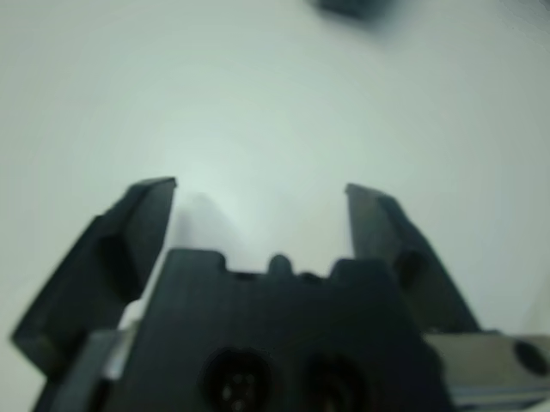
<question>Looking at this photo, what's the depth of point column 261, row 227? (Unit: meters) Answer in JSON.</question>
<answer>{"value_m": 0.122}</answer>
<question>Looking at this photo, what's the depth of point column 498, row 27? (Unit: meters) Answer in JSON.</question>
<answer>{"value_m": 0.181}</answer>
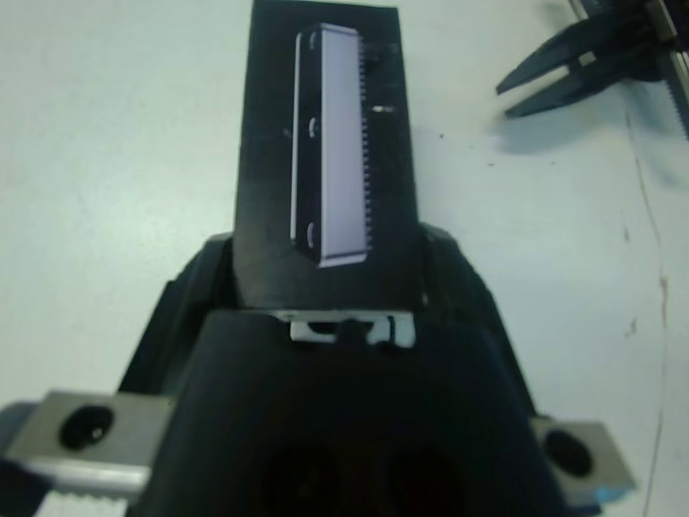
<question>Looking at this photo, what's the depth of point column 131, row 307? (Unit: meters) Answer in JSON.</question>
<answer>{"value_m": 0.151}</answer>
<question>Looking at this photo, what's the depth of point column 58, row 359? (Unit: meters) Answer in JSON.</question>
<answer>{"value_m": 0.145}</answer>
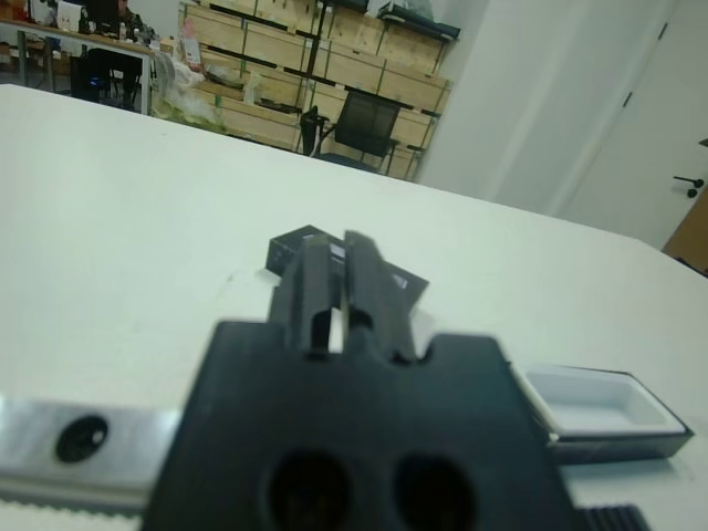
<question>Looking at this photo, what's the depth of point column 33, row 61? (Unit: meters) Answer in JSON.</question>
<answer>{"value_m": 2.996}</answer>
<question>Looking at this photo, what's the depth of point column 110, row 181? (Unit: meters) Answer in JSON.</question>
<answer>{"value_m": 0.308}</answer>
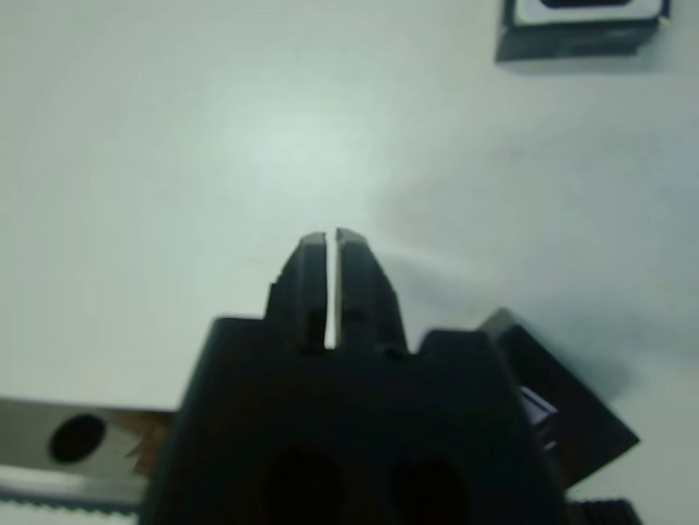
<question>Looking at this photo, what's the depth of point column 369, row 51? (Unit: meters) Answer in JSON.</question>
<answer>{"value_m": 0.146}</answer>
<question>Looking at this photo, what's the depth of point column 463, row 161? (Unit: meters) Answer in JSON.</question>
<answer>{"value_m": 0.136}</answer>
